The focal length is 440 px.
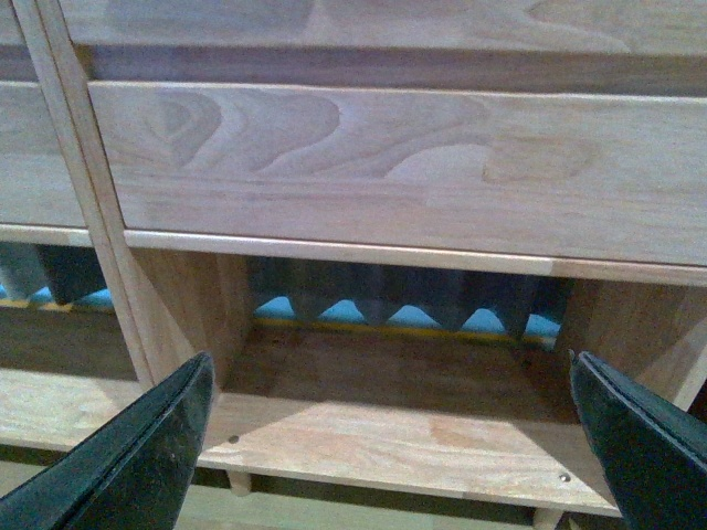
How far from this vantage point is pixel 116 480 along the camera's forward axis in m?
0.066

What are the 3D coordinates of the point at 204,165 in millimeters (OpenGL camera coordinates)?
(-124, 88, -367)

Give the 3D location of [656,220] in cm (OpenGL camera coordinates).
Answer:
(24.1, 4.0, -34.6)

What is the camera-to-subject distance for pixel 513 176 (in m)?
0.340

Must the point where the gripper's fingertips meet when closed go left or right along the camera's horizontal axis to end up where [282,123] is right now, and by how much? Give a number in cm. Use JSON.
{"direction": "left", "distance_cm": 6.2}

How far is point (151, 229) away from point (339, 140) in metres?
0.204

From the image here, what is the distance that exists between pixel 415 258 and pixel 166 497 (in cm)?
32.7

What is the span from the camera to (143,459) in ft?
0.236

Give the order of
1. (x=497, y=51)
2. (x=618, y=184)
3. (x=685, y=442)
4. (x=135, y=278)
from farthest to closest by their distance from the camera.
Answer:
(x=135, y=278), (x=618, y=184), (x=497, y=51), (x=685, y=442)

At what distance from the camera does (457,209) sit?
1.185 ft

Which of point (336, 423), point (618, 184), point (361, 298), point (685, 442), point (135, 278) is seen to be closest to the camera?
point (685, 442)

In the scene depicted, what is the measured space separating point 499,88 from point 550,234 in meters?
0.128

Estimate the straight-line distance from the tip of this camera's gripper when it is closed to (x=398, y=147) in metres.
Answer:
0.266

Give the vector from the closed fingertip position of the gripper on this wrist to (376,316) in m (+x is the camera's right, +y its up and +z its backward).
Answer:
(0.034, -0.061, -0.699)

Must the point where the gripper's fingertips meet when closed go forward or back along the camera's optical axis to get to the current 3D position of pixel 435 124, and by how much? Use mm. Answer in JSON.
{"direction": "forward", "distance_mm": 224}

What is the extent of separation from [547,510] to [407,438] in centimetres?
22.9

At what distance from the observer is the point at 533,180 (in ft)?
1.116

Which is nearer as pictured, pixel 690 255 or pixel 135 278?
pixel 690 255

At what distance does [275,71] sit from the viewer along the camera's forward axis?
31.7 centimetres

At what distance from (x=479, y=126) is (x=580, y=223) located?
0.391ft

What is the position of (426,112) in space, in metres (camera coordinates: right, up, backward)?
(0.054, 0.115, -0.320)

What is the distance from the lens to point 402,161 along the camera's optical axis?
0.343m

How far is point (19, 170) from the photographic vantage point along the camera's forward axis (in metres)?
0.396

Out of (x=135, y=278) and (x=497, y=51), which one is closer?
(x=497, y=51)

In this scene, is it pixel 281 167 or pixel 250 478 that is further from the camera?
pixel 250 478

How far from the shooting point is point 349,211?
374 mm

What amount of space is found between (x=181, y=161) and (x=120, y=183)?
6.7cm
